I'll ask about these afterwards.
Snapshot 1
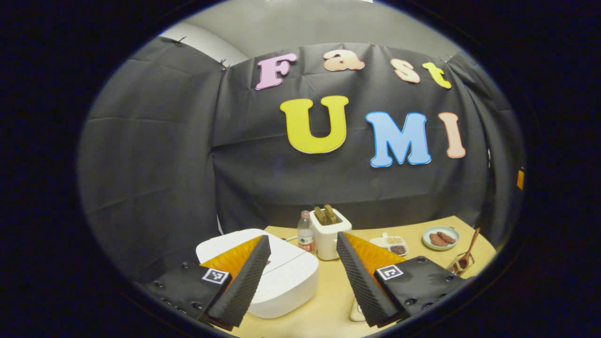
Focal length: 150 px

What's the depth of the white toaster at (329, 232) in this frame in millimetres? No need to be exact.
505

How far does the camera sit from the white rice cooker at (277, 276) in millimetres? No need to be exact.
236

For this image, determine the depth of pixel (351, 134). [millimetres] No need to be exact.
718

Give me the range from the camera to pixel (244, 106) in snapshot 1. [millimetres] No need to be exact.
859

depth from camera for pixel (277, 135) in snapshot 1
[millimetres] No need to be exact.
801

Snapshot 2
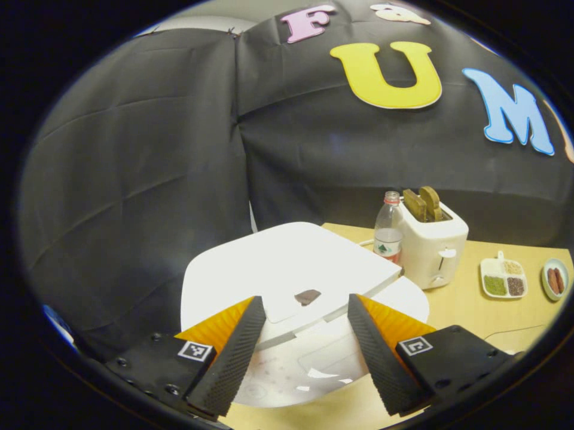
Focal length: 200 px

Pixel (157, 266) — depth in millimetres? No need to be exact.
619

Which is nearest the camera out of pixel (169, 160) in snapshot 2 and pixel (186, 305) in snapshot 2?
pixel (186, 305) in snapshot 2

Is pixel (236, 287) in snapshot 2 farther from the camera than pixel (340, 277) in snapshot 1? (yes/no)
No

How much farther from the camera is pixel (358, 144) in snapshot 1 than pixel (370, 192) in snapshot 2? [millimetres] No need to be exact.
98

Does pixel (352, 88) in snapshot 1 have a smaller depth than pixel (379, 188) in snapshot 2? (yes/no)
No

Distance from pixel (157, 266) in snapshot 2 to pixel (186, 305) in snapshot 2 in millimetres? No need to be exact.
615

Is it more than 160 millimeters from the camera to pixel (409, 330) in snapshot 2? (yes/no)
No

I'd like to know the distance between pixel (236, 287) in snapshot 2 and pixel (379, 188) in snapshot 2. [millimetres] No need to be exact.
573

